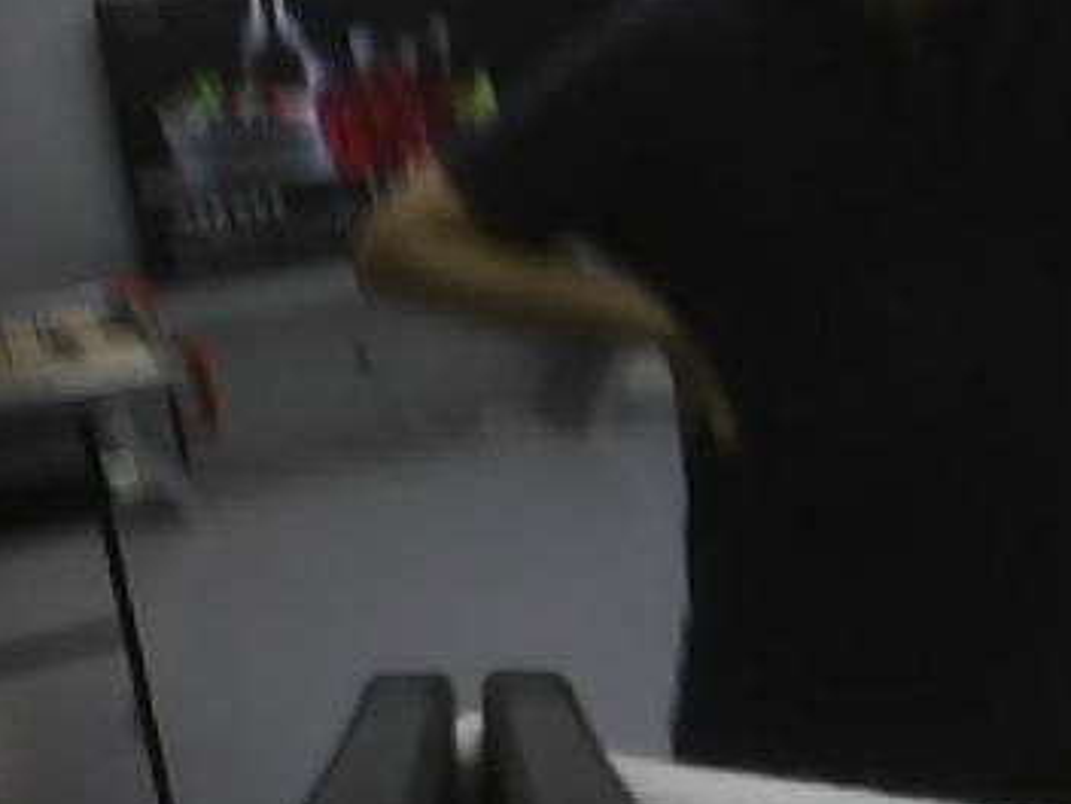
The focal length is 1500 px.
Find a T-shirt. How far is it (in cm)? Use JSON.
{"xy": [905, 226], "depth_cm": 90.9}
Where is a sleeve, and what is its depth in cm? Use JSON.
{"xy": [567, 165], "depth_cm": 96.2}
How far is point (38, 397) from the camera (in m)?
2.25
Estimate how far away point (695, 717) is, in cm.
105.5
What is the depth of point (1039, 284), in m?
0.92
